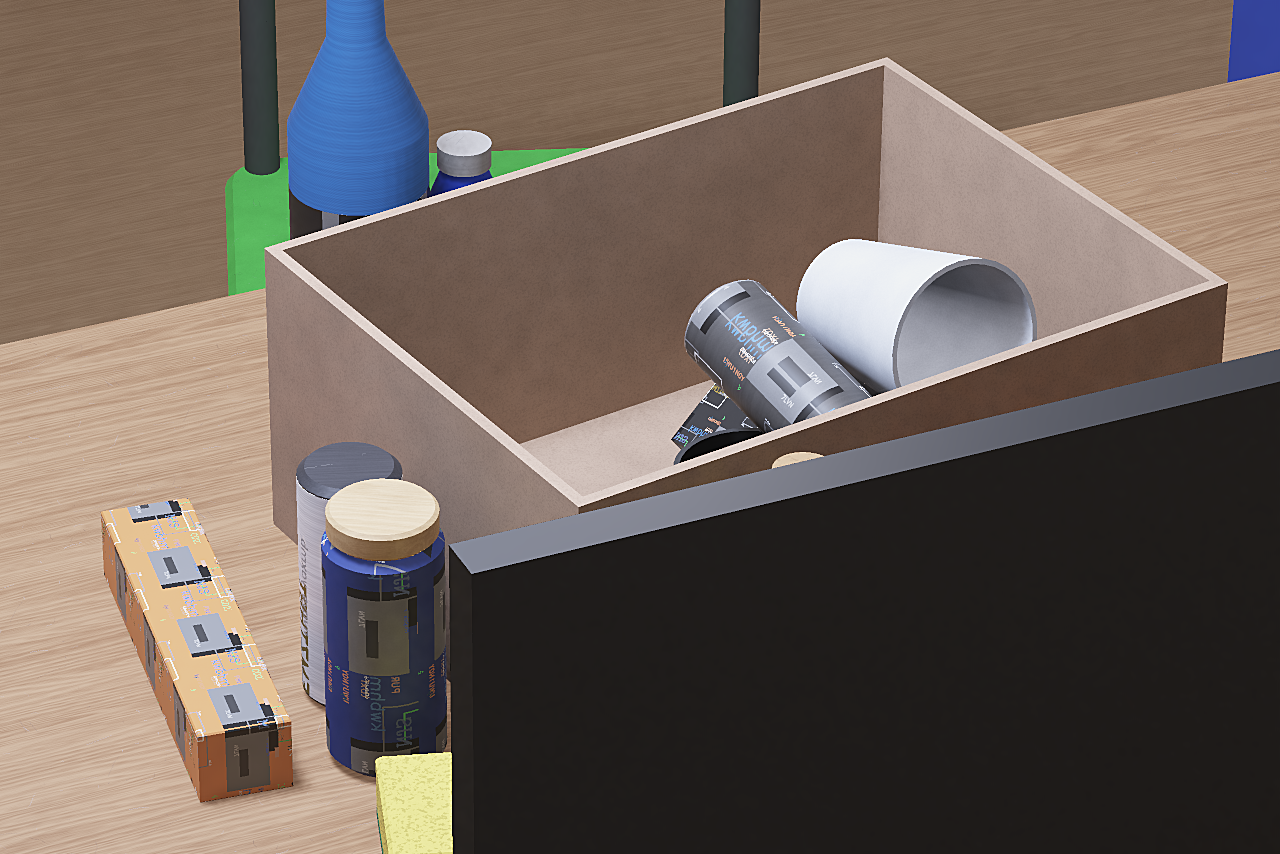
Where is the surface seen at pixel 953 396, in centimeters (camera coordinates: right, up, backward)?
(15.7, 1.5, -261.8)

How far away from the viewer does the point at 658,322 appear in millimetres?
2891

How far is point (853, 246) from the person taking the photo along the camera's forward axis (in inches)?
107.39

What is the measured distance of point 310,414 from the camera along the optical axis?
2.728 meters

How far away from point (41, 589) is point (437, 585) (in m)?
0.288

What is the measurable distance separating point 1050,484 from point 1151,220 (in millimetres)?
1264

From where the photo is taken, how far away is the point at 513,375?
284.8cm

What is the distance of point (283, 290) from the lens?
106.82 inches

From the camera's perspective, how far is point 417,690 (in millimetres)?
2578

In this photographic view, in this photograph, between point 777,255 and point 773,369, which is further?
point 777,255

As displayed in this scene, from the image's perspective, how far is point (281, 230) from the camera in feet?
13.293

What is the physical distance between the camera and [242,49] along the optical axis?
13.376 ft

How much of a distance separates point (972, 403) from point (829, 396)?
0.240 ft

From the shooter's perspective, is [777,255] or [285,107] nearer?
[777,255]

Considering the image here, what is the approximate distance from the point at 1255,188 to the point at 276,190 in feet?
3.844

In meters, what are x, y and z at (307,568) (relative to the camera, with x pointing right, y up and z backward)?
(-0.167, -0.071, -2.617)

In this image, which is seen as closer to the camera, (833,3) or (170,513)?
(170,513)
